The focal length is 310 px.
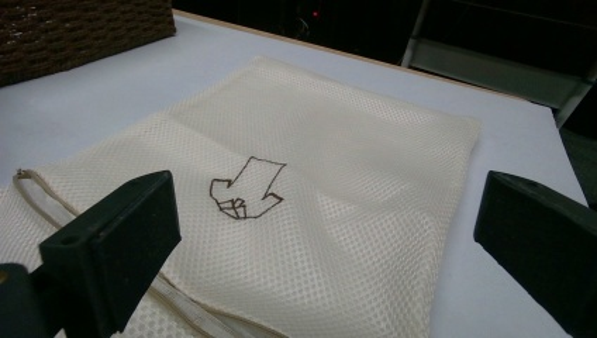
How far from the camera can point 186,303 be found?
0.153 m

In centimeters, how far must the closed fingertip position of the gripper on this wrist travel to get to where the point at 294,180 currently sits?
13.8

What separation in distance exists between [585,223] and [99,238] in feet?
0.324

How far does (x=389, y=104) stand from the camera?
0.349 meters

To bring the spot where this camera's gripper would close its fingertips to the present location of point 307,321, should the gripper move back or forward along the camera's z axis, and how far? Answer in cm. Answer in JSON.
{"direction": "forward", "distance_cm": 5.4}

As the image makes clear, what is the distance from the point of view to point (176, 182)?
23.9cm

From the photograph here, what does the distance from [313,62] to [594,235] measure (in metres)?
0.435

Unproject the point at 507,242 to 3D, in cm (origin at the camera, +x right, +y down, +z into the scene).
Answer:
(5.5, 2.0, 8.0)

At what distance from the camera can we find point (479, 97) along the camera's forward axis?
1.354 feet

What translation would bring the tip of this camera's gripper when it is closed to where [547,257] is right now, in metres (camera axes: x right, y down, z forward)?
(0.048, 0.014, -0.043)

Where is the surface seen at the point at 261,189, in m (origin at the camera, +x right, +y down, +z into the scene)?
(-0.029, 0.016, 0.240)

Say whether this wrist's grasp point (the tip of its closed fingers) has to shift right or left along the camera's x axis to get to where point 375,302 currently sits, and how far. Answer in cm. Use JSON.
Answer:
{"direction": "right", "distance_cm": 3.6}

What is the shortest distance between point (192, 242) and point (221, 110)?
168mm

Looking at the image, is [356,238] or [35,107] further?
[35,107]

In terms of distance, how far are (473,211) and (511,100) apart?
260 millimetres

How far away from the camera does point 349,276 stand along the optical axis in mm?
187

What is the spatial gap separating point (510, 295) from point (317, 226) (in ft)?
0.433

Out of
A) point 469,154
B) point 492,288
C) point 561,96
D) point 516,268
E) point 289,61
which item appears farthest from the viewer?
point 561,96

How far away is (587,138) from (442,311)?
1.891 metres

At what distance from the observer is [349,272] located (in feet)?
0.622

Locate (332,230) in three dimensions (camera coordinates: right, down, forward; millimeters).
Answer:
(25, 43, 215)

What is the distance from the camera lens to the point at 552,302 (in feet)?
0.226

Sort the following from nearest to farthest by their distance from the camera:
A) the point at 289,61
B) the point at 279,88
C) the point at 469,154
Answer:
the point at 469,154 → the point at 279,88 → the point at 289,61

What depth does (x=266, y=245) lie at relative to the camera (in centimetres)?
20.1

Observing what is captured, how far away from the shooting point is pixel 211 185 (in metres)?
0.240

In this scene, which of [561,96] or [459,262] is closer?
[459,262]

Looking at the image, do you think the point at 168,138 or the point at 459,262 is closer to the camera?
the point at 459,262
